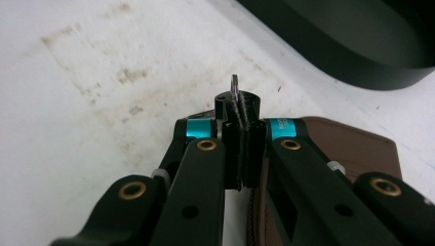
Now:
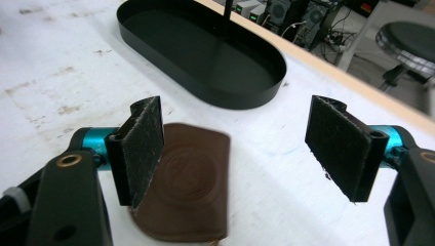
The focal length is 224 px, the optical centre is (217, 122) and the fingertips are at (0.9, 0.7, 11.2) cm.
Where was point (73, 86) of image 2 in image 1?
[133, 36]
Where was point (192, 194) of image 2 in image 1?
out of view
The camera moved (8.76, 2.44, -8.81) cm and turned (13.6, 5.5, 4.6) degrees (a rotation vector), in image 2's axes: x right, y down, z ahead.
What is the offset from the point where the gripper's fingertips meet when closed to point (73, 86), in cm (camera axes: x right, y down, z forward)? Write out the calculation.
In image 1: (133, 36)
Lens distortion: small
Corrected for the turn = (133, 36) rotated by (-13.6, -5.5, -4.6) degrees = (109, 98)
Parallax in x = 109 - 73 = 36 px
Pixels from centre = 109 - 217 = -108 px
Depth = (focal length * move right - pixels from centre * move ahead) / parallax = (224 * 8.76 - (-108) * (-8.81)) / 36 = (1962.24 - 951.48) / 36 = 1010.76 / 36 = 28.1 cm
Right of the camera ~ -18.2 cm
Down from the camera ~ -4.6 cm
From the fingertips = (right, down, depth) - fingertips = (-18.2, -4.6, 28.1) - (0.9, 0.7, 11.2) = (-19.1, -5.3, 16.9) cm
Between the fingers? no
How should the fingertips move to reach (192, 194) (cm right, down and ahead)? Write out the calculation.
In image 1: out of view, so can't triangulate
Depth ~ 18.0 cm
Right of the camera = (x - centre x) * depth / focal length = (192 - 217) * 18.0 / 224 = -2.0 cm
Down from the camera = (y - centre y) * depth / focal length = (194 - 122) * 18.0 / 224 = 5.8 cm
From the fingertips = (right, down, depth) - fingertips = (-2.0, 5.8, 18.0) - (0.9, 0.7, 11.2) = (-2.9, 5.1, 6.8) cm
Between the fingers? no
